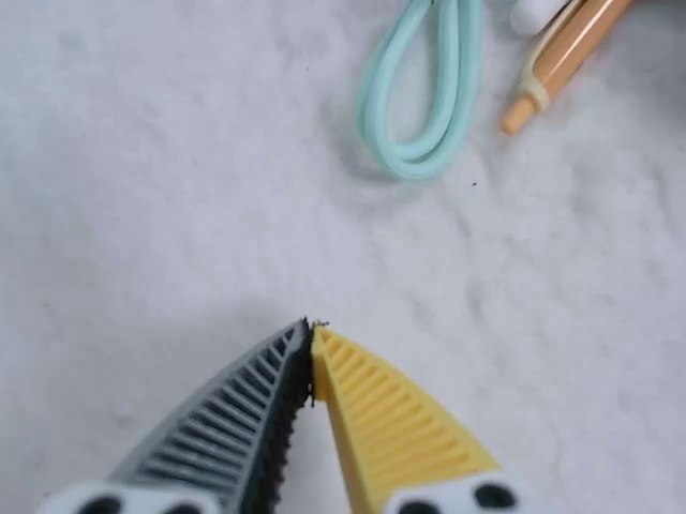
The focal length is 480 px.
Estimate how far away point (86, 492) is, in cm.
7.3
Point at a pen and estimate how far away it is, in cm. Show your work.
Position in the image: (564, 59)
Opposite edges: (539, 43), (575, 72)
Size in the image = sqrt((575 - 539)^2 + (72 - 43)^2) = 46 px
Physical size ≈ 1.5 cm
Distance = focal length * physical size / size in the image = 480 * 1.5 / 46 = 15.7 cm
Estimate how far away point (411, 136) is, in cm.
16.9
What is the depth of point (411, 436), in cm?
9.3
